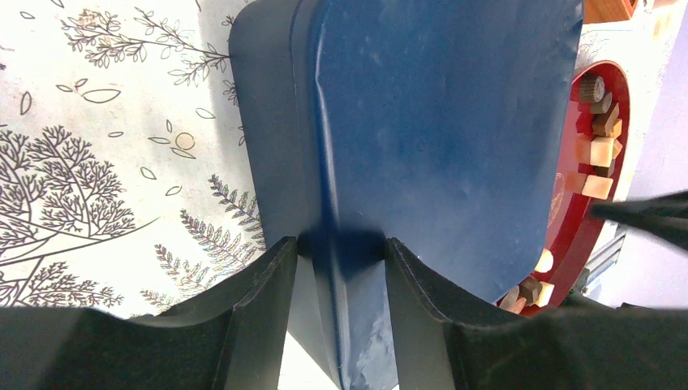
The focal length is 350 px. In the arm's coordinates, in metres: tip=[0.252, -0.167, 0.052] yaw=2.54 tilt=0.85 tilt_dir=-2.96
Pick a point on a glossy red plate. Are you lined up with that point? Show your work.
Glossy red plate: pixel (574, 229)
Spot straight below the gripper: (340, 242)
Error right in the picture ≈ 0.426 m
Error up in the picture ≈ -0.117 m (measured parallel to the ground, though from here the point appears above the landing spot)
Picture right, in the arm's axes = (cos(yaw), sin(yaw)) = (cos(2.54), sin(2.54)) = (-0.824, 0.566)
Picture up, in the arm's axes = (-sin(yaw), cos(yaw)) = (-0.566, -0.824)
Move = error right × picture right + error up × picture up = 0.426 × (-0.824, 0.566) + (-0.117) × (-0.566, -0.824) = (-0.285, 0.338) m
New position = tip + move = (0.252, -0.167) + (-0.285, 0.338) = (-0.033, 0.171) m
Length of the move = √((-0.285)² + 0.338²) = 0.442 m
Lined up (within 0.02 m)? 0.442 ≥ 0.02, so no
